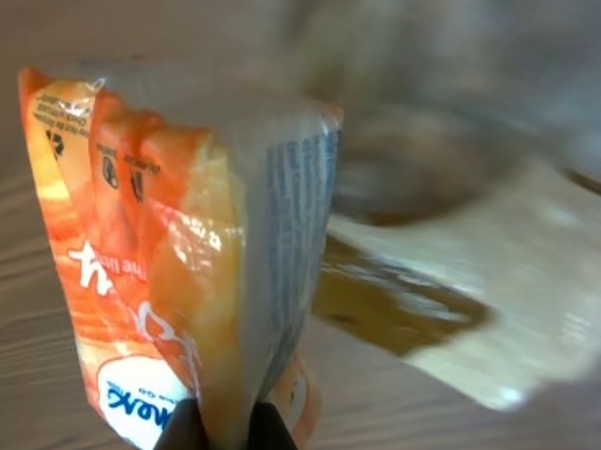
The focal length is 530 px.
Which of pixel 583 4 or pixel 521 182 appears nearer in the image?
pixel 583 4

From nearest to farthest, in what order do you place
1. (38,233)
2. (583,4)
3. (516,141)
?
1. (583,4)
2. (516,141)
3. (38,233)

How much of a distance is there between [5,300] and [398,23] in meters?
0.251

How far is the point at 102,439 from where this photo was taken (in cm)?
32.8

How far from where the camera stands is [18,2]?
0.189 metres

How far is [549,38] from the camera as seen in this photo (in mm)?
157

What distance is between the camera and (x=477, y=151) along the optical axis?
6.96 inches

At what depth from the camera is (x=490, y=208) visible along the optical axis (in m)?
0.185

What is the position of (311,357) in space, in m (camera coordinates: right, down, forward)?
(0.005, 0.060, 0.243)

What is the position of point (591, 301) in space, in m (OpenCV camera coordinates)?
(0.098, 0.026, 0.192)

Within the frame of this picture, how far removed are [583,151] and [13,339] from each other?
30.1 cm

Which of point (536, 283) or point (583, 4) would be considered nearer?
point (583, 4)

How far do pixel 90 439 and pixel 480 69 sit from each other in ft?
1.032

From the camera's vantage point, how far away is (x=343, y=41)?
0.170 meters

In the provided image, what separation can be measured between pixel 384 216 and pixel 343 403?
10.5cm

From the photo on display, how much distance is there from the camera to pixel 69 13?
7.34 inches

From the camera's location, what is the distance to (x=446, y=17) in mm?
160

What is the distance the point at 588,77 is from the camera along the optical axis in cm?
16.0

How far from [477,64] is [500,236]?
5.8cm

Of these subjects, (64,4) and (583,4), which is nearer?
(583,4)

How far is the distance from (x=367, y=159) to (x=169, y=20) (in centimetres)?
8.3

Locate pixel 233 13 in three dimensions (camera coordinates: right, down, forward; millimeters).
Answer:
(-22, -69, 173)

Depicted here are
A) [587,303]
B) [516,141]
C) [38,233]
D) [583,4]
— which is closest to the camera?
[583,4]
